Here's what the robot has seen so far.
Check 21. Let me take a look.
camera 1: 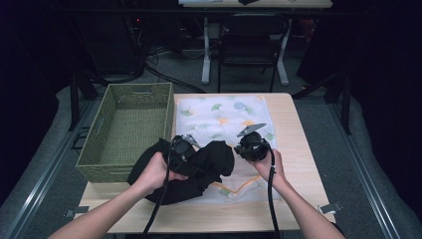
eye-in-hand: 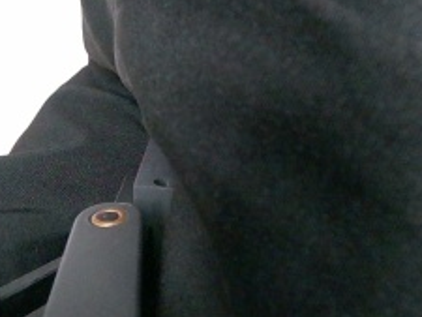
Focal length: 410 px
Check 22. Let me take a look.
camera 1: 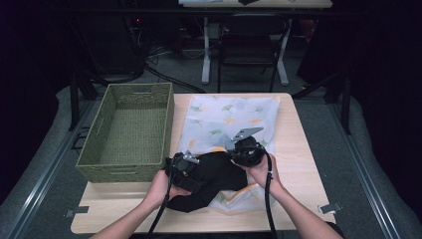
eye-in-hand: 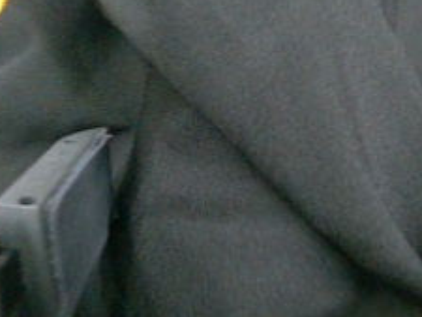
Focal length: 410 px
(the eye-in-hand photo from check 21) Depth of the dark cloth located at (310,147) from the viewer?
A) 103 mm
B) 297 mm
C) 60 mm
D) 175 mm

C)

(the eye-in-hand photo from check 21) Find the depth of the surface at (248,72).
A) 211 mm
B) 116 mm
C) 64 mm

C)

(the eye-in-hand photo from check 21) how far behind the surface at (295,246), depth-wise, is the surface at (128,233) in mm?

20 mm

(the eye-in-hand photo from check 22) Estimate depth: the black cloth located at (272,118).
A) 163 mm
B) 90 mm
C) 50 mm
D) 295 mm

B)

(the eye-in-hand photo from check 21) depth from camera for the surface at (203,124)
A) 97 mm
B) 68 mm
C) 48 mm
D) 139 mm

B)

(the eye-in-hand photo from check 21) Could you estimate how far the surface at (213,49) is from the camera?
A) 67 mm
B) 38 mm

A)

